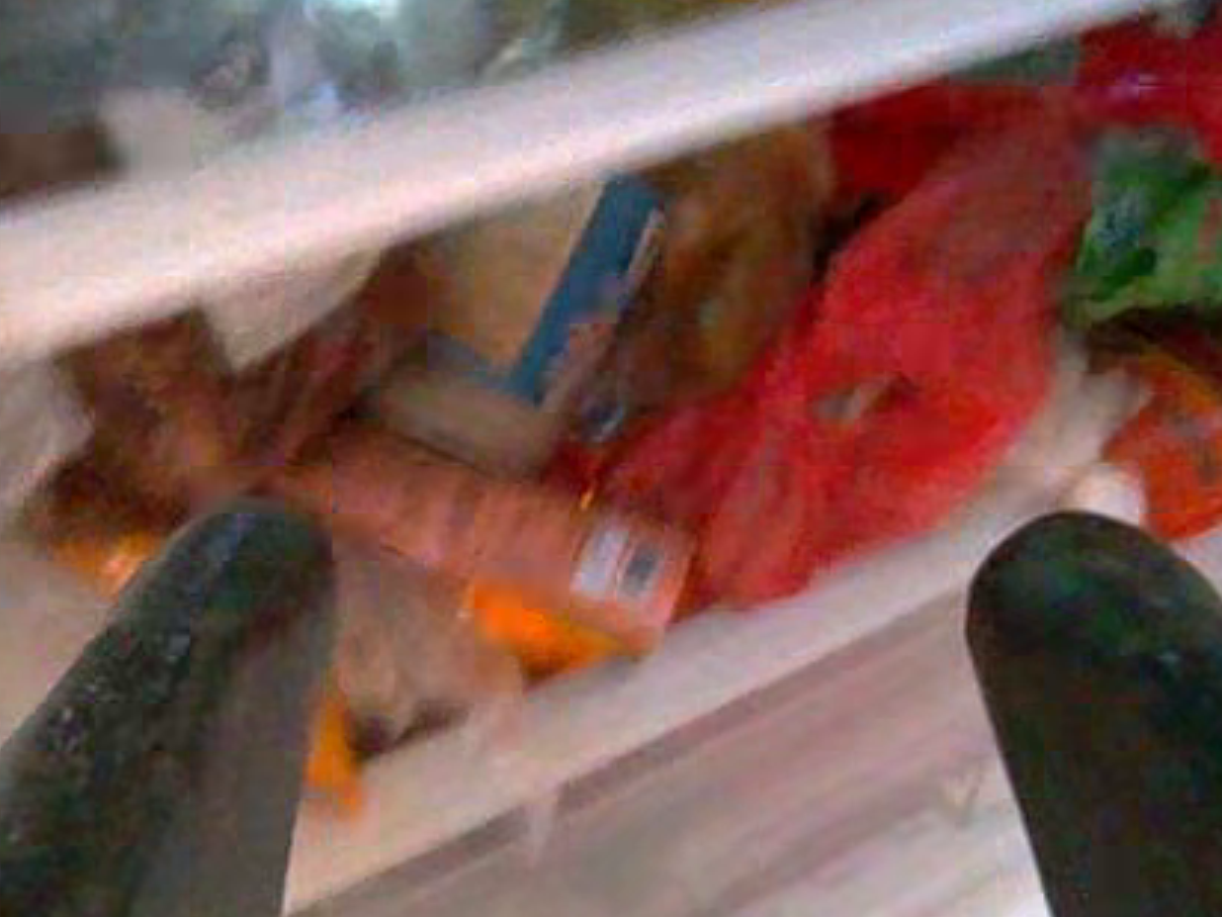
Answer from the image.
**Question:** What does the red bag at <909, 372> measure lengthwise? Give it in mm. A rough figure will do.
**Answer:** 170

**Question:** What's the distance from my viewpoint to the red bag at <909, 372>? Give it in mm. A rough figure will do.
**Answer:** 386

